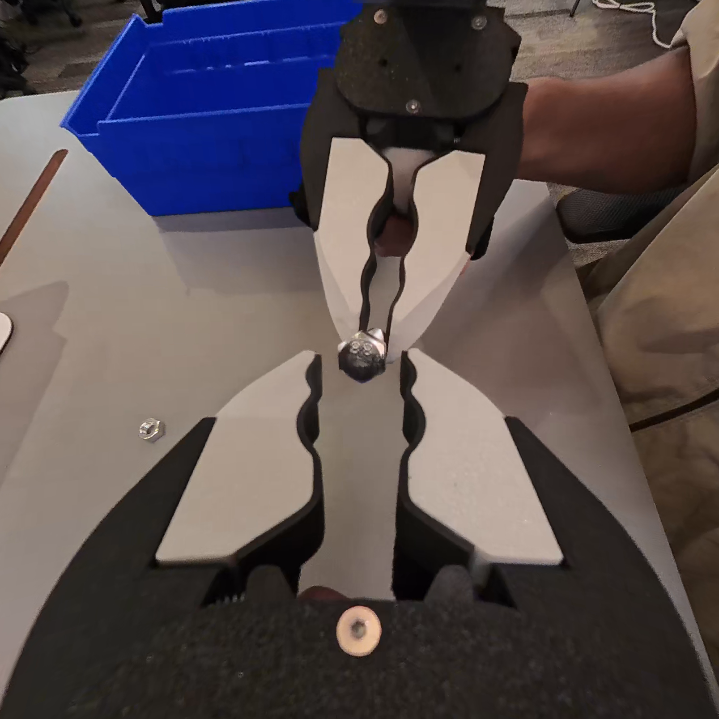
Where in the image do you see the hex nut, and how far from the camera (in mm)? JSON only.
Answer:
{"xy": [151, 429], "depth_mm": 285}

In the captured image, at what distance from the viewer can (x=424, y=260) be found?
150 millimetres

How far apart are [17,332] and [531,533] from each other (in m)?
0.462

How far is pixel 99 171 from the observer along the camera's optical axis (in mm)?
470

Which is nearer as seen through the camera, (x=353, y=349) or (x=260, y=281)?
(x=353, y=349)

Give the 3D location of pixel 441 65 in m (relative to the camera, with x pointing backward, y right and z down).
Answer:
(-0.154, 0.034, -0.119)

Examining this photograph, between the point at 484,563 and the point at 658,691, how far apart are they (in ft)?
0.081

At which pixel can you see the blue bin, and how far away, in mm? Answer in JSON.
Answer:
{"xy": [195, 146], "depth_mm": 335}

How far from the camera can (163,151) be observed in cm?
34.0

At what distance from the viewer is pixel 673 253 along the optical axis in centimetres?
25.5

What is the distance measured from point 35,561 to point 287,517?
296 mm

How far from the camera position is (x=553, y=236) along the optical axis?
34.2 cm

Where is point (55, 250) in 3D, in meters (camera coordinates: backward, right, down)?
(-0.405, -0.330, -0.116)

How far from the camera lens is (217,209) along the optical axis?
0.405 metres

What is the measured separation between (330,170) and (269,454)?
128mm

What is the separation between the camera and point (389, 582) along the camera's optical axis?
0.216 meters

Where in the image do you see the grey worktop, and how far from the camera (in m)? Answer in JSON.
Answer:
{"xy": [168, 313], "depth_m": 0.343}

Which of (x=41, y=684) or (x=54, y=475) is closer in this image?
(x=41, y=684)

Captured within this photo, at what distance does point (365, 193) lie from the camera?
0.512 feet

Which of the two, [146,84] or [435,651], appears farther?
[146,84]
